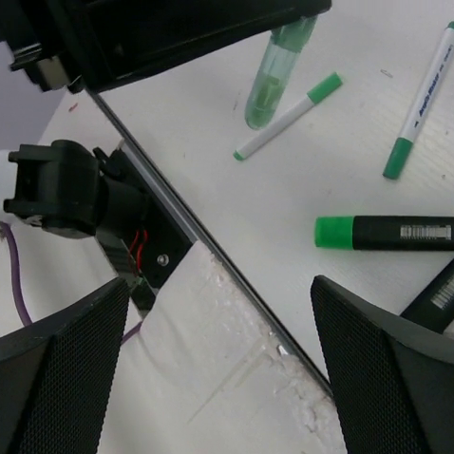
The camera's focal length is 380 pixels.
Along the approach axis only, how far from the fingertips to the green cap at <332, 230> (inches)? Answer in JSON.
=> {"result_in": 4.4}
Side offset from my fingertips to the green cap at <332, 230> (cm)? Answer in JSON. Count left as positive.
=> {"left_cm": -8.9}
